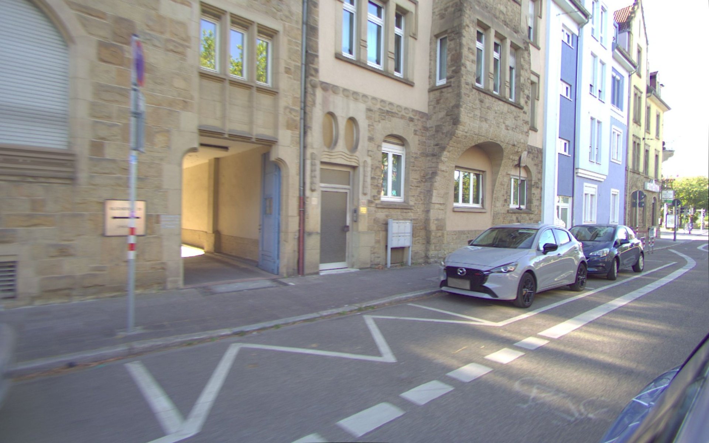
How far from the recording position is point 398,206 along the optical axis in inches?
424

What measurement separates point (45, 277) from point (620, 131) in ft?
96.3

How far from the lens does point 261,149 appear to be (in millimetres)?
9943

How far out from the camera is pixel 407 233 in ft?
35.0

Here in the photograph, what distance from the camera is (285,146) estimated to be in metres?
8.37

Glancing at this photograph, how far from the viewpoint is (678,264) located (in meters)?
13.0

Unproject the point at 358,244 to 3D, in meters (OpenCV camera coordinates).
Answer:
(0.23, 0.70, 9.90)

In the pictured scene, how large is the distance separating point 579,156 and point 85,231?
21046 millimetres

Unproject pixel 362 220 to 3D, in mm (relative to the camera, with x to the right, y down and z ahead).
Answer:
(350, 73, 9909)

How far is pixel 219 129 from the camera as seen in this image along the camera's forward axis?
7.38m

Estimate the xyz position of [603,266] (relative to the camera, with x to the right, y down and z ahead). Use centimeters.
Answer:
(666, 125, 960)

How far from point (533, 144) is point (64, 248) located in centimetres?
1675

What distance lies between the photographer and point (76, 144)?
19.4ft

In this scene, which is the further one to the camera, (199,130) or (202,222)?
(202,222)

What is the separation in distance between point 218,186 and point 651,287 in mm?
12257

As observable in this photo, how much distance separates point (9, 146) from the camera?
18.5ft

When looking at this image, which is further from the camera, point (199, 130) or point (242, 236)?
point (242, 236)

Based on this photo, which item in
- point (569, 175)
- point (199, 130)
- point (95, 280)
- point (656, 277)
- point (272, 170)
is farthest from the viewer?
point (569, 175)

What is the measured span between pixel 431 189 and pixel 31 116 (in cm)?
949

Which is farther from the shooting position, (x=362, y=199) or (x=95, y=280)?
(x=362, y=199)

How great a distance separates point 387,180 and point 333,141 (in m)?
2.30

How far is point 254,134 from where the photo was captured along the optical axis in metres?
7.92

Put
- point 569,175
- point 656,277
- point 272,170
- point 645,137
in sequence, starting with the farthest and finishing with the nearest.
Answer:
point 645,137, point 569,175, point 656,277, point 272,170
